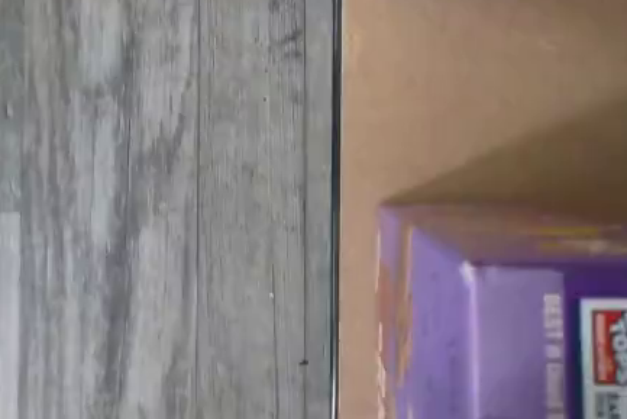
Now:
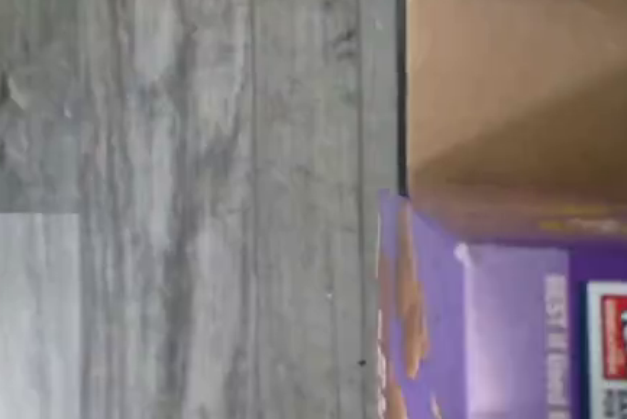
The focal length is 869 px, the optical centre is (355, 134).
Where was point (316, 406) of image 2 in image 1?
[257, 408]
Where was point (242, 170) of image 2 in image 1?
[186, 169]
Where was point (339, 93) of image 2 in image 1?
[285, 93]
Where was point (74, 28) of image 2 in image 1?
[19, 26]
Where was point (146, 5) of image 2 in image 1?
[92, 4]
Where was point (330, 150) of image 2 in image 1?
[275, 150]
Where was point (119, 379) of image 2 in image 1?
[58, 378]
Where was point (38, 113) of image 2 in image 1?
out of view
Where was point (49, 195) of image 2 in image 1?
out of view
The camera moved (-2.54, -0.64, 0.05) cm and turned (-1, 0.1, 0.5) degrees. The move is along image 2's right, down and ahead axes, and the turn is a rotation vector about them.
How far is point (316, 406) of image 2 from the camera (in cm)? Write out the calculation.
Match in image 1: (257, 408)
Lens distortion: small
Corrected for the turn = (257, 408) rotated by (1, -0.1, -0.5) degrees = (258, 392)
Parallax in x = 258 - 316 = -58 px
Pixels from centre = 258 - 355 = -97 px
Depth = (focal length × move right - pixels from centre × move ahead) / parallax = (869 × (-2.54) - (-97) × 0.05) / (-58) = (-2207.26 - (-4.85)) / (-58) = -2202.41 / (-58) = 38.0 cm
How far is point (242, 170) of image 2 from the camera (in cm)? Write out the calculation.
Match in image 1: (186, 169)
Lens distortion: small
Corrected for the turn = (186, 169) rotated by (1, -0.1, -0.5) degrees = (185, 155)
Parallax in x = 185 - 242 = -57 px
Pixels from centre = 185 - 355 = -170 px
Depth = (focal length × move right - pixels from centre × move ahead) / parallax = (869 × (-2.54) - (-170) × 0.05) / (-57) = (-2207.26 - (-8.5)) / (-57) = -2198.76 / (-57) = 38.6 cm
